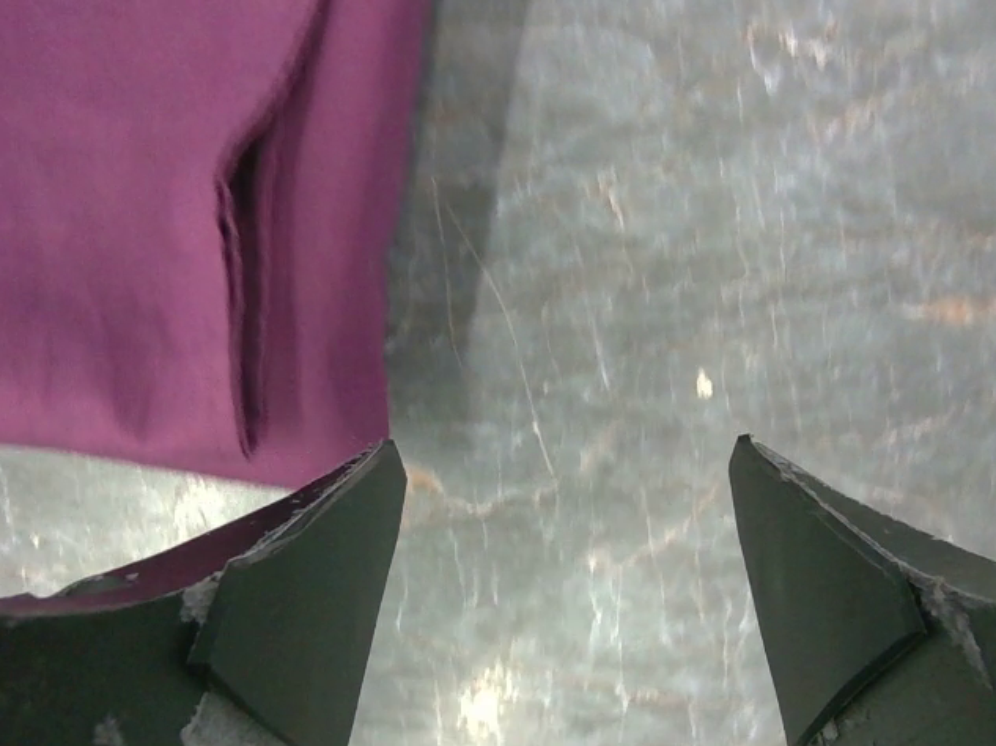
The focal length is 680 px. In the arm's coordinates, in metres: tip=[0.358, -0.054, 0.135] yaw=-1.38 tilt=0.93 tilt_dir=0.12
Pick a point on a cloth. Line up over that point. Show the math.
Cloth: pixel (161, 140)
Going straight down, the gripper lands at: (539, 433)
Offset right in the image ≈ -0.114 m
Offset up in the image ≈ 0.089 m
Image right, in the arm's axes = (cos(yaw), sin(yaw)) = (cos(-1.38), sin(-1.38)) = (0.190, -0.982)
Image up, in the arm's axes = (-sin(yaw), cos(yaw)) = (0.982, 0.190)
Move = offset right × image right + offset up × image up = -0.114 × (0.190, -0.982) + 0.089 × (0.982, 0.190) = (0.066, 0.129) m
Goal = tip + move = (0.358, -0.054) + (0.066, 0.129) = (0.424, 0.075) m
Length of the move = √(0.066² + 0.129²) = 0.145 m
Lined up to begin with (within 0.02 m)? 0.145 ≥ 0.02, so no
